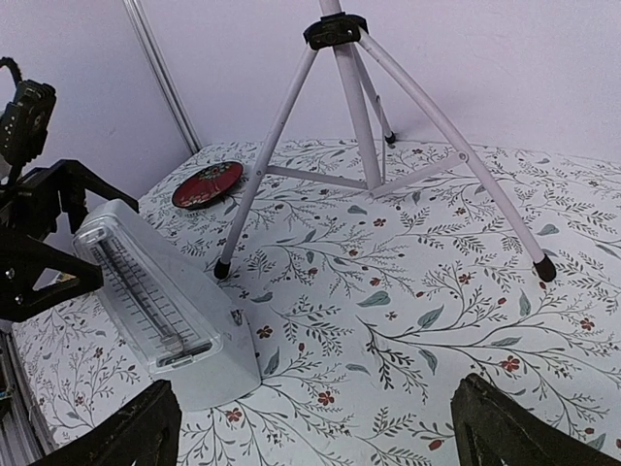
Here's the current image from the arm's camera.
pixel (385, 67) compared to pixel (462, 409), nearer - Pixel (462, 409)
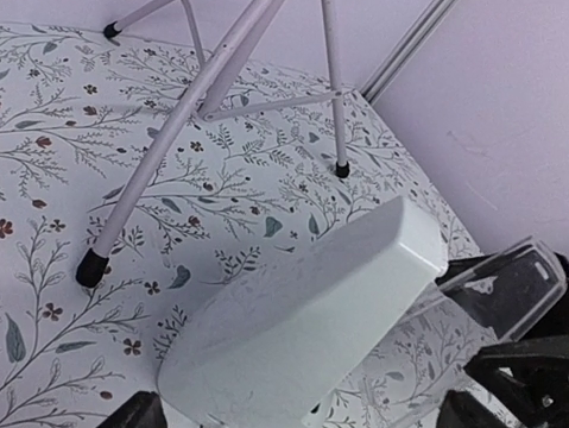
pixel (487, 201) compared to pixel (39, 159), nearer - Pixel (39, 159)
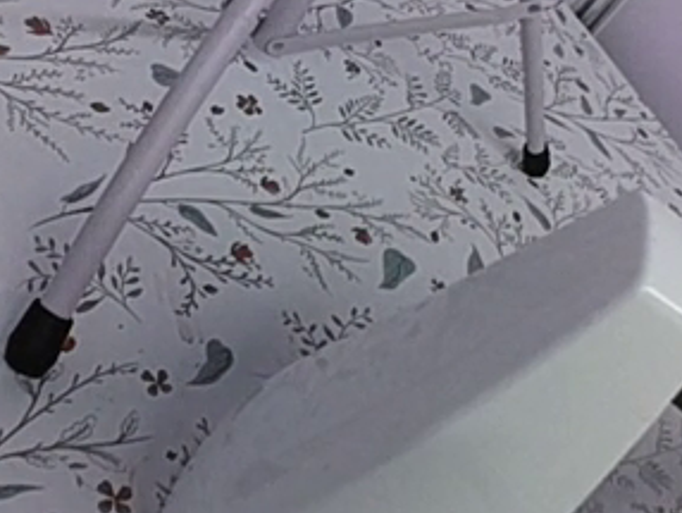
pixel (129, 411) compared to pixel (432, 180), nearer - Pixel (129, 411)
